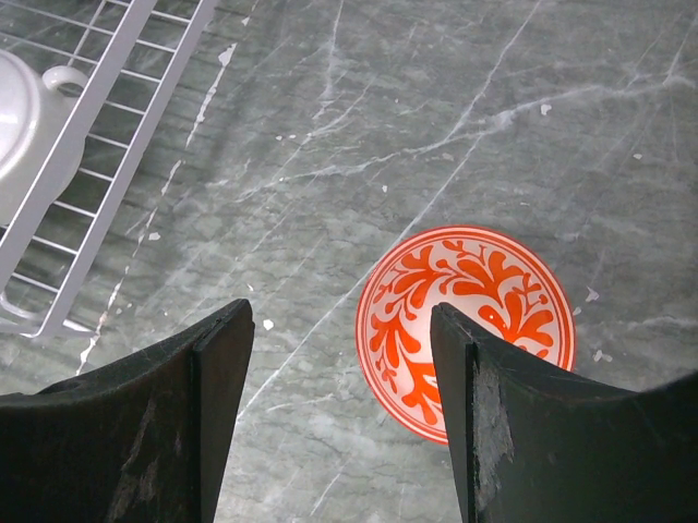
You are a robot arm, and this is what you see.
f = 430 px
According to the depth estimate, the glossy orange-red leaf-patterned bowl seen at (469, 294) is 0.268 m from the camera.
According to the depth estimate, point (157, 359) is 0.092 m from the camera.
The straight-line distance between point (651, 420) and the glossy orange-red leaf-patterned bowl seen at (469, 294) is 0.231 m.
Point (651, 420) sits 0.041 m from the camera.
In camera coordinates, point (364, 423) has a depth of 0.285 m.
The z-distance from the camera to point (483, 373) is 0.088 m.
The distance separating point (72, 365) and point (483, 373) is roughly 0.319 m.
